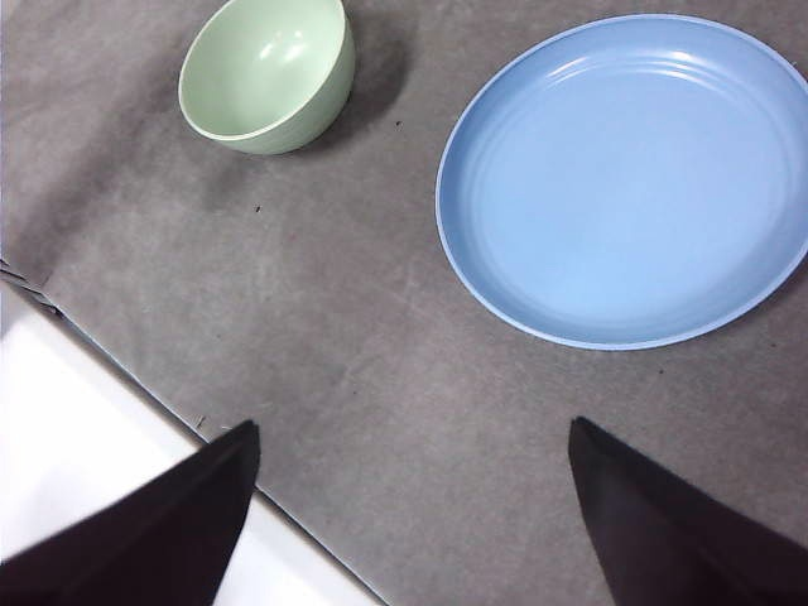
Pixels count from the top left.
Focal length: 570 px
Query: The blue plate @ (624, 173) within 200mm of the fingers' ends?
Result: No.
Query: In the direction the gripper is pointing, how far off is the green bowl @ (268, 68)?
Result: About 40.5cm.
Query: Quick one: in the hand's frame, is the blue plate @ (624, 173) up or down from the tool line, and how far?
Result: 2.1cm up.
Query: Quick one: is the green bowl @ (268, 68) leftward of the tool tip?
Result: Yes.
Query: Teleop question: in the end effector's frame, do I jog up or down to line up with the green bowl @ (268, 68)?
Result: Up.
